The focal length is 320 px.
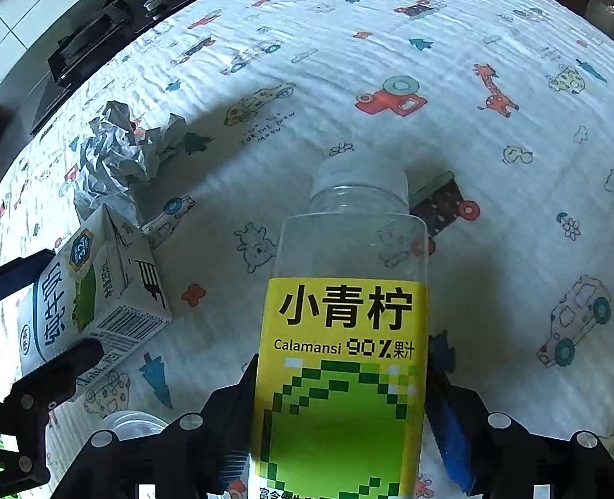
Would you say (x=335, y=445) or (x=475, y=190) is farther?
(x=475, y=190)

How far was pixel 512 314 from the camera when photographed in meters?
0.115

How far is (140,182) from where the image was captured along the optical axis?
16.1 cm

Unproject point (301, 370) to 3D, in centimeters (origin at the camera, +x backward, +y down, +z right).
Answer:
(-8.4, 3.3, -0.2)

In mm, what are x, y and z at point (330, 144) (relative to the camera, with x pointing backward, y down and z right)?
(-169, -58, 12)

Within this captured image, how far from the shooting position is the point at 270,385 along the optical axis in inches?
3.33

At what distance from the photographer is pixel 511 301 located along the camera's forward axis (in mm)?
117

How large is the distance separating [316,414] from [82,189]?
16.6cm

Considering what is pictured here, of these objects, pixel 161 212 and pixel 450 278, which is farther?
pixel 161 212

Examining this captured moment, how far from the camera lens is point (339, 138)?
0.170 meters

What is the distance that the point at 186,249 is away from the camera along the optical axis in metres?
0.169

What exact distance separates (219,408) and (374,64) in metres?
0.214

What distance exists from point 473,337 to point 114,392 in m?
0.194

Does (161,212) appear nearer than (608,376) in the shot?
No

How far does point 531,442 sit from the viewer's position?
5.4 centimetres

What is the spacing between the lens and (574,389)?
9.4cm

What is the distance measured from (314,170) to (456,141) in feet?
0.257
